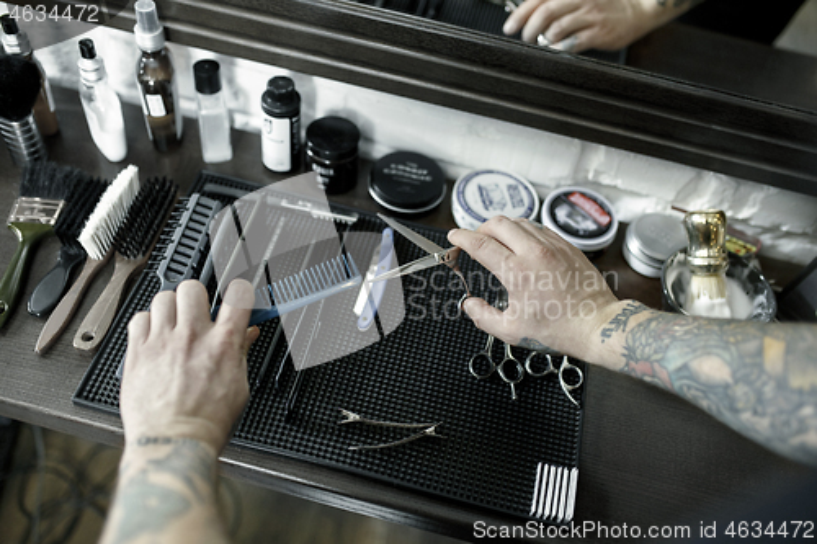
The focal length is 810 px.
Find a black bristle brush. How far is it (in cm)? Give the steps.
Pixel: (128, 257)
Opposite edges: (84, 350), (165, 178)
Size in the image = √((165 − 84)² + (350 − 178)²) = 190 px
Physical size ≈ 17.1 cm
Distance = focal length × physical size ÷ size in the image = 810 × 17.1 ÷ 190 = 72.9 cm
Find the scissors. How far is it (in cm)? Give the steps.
Pixel: (505, 361)
Opposite edges: (500, 291), (513, 399)
Size in the image = √((513 − 500)² + (399 − 291)²) = 109 px
Physical size ≈ 9.5 cm
Distance = focal length × physical size ÷ size in the image = 810 × 9.5 ÷ 109 = 70.6 cm
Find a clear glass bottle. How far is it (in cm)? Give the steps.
Pixel: (102, 105)
Opposite edges: (82, 40), (116, 160)
Size in the image = √((116 − 82)² + (160 − 40)²) = 125 px
Physical size ≈ 12.1 cm
Distance = focal length × physical size ÷ size in the image = 810 × 12.1 ÷ 125 = 78.4 cm
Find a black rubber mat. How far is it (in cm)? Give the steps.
Pixel: (392, 387)
Opposite edges: (128, 304), (574, 446)
Size in the image = √((574 − 128)² + (446 − 304)²) = 468 px
Physical size ≈ 39.1 cm
Distance = focal length × physical size ÷ size in the image = 810 × 39.1 ÷ 468 = 67.7 cm
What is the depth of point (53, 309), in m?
0.690
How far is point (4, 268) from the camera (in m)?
0.712
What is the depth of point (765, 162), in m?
0.738
